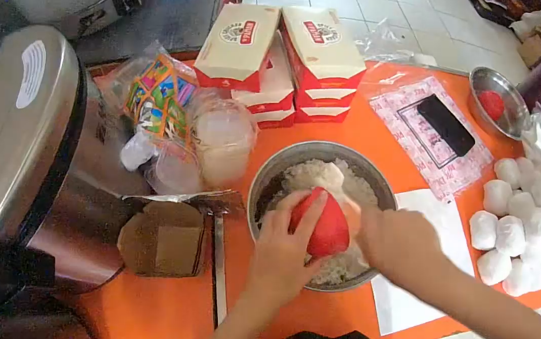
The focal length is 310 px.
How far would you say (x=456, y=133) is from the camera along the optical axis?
0.690 meters

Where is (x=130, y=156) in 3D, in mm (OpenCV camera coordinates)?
(-213, -26, 443)

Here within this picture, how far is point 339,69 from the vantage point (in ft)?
1.622

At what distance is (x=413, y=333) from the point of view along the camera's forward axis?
0.499 meters

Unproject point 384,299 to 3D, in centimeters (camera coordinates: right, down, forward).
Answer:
(22.3, 24.4, 53.3)

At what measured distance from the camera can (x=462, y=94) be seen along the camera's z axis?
0.742 metres

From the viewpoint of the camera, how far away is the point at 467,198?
0.603 metres

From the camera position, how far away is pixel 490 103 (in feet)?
2.331

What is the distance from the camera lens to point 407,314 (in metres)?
0.513

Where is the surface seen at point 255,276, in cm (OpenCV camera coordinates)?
(-1.8, 12.2, 34.3)

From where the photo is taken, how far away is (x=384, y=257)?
0.295m

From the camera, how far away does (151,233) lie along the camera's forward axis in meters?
0.543
